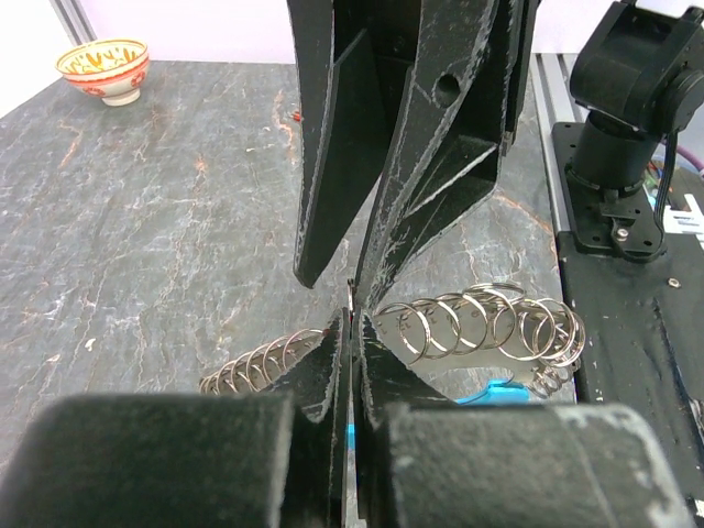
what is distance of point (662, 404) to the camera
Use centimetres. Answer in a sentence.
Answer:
From where the picture was taken, point (662, 404) is about 27.0 centimetres away.
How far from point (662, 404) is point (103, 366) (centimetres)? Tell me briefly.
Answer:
Straight-line distance, point (103, 366) to point (662, 404): 37.9 centimetres.
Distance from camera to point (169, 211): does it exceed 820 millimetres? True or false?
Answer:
False.
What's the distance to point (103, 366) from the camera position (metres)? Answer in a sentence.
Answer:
Relative to the camera, point (103, 366) sits at a depth of 0.310 metres.
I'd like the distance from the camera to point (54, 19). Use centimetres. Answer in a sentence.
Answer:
The range from the camera to point (54, 19) is 68.1 centimetres.
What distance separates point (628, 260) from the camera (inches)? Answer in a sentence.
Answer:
Point (628, 260) sits 13.7 inches from the camera.
